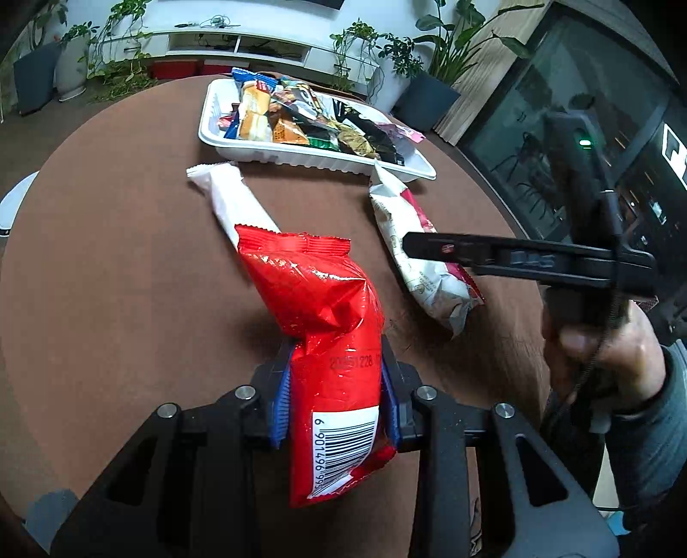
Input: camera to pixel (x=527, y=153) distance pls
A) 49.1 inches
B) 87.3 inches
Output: B
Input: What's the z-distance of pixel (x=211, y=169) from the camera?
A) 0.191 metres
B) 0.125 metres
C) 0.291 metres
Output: A
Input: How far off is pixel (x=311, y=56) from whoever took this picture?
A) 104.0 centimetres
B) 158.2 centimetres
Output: B
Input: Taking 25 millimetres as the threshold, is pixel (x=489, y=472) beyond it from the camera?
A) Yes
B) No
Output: A
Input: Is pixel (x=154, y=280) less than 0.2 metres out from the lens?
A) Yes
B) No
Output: A
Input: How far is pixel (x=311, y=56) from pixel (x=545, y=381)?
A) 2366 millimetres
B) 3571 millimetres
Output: A
